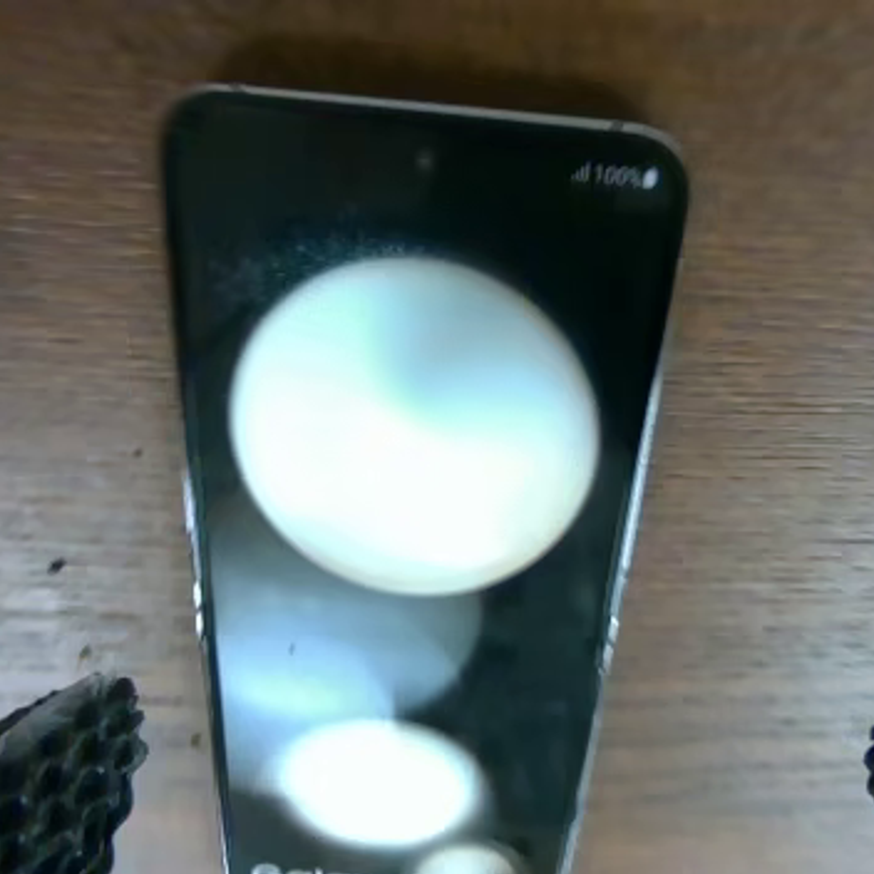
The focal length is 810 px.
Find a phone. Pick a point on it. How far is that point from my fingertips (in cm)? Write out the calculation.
Where the fingertips would meet: pixel (517, 734), depth ≈ 9.5 cm
Phone: pixel (428, 247), depth ≈ 11.0 cm
Forward = object depth - fingertip depth = 11.0 - 9.5 = 1.5 cm
Right of the fingertips ≈ -1.2 cm
Down from the fingertips ≈ -6.1 cm
Distance = sqrt(forward^2 + right^2 + down^2) = sqrt(1.5^2 + (-1.2)^2 + (-6.1)^2) = 6.4 cm
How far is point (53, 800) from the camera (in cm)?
8.0
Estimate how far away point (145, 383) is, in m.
0.128
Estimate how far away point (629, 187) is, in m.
0.106
